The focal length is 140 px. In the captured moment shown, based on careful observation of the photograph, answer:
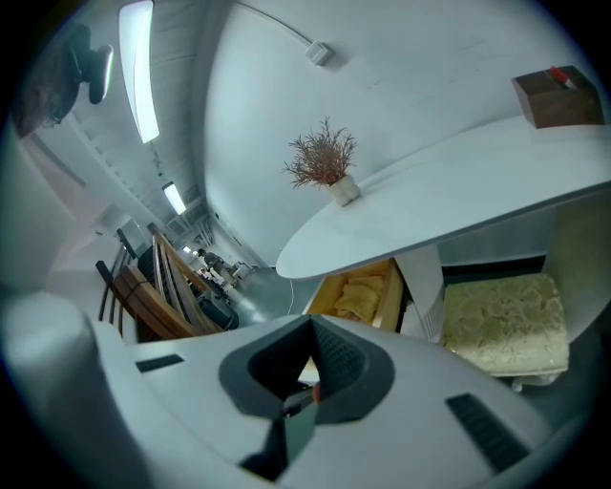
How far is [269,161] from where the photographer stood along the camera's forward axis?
1012mm

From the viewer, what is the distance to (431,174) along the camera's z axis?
0.24m

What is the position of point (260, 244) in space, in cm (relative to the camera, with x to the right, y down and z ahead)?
(-90.7, 3.4, 253.9)

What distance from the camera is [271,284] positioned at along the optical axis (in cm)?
256.1

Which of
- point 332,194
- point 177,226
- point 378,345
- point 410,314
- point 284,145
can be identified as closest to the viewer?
point 378,345

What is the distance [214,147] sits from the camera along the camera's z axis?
1.32 meters

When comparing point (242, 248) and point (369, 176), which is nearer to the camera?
point (369, 176)

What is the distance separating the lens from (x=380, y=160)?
0.58 meters

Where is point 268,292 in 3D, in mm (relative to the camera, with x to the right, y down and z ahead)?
(-701, 864, 2323)

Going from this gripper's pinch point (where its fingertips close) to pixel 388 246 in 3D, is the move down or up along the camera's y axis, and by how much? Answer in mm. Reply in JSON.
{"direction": "up", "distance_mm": 47}

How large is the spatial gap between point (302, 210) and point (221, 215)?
2.66 m

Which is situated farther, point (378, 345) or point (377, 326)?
point (377, 326)

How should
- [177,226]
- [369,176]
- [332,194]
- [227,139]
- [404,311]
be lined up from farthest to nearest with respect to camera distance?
[177,226] → [227,139] → [369,176] → [332,194] → [404,311]

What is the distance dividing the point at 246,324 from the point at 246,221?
1614 millimetres

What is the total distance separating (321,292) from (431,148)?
64.7 cm

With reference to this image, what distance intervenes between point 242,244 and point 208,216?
5.989 ft

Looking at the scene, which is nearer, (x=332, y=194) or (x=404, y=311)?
(x=404, y=311)

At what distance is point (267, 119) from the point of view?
2.441 feet

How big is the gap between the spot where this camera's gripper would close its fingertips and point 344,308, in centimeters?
35.9

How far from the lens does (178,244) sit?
3.69 meters

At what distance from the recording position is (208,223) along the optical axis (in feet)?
13.84

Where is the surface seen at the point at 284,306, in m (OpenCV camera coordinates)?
(-0.330, 0.819, 1.730)

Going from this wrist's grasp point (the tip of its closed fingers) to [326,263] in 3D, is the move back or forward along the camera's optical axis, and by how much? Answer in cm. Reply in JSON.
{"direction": "forward", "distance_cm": 14.3}

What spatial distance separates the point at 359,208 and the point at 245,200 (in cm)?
169.3

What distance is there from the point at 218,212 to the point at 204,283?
1.66 metres

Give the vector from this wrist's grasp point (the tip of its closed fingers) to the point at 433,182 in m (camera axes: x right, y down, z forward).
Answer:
(0.241, -0.165, 0.103)

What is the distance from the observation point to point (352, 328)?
0.279 feet
